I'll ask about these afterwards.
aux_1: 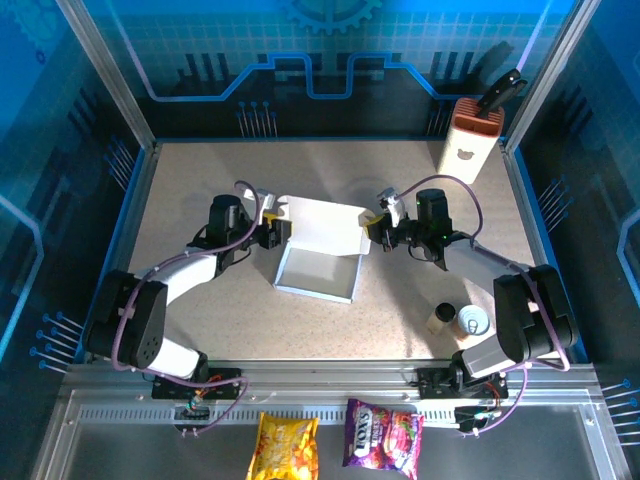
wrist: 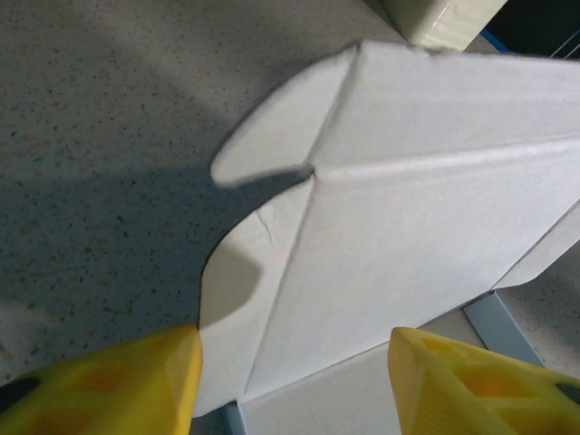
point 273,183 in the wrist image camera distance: 27.8 cm
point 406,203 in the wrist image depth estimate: 10.7 cm
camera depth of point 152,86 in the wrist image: 29.0 cm
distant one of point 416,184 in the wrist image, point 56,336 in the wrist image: Point 56,336 in the wrist image
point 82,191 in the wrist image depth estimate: 22.2 cm
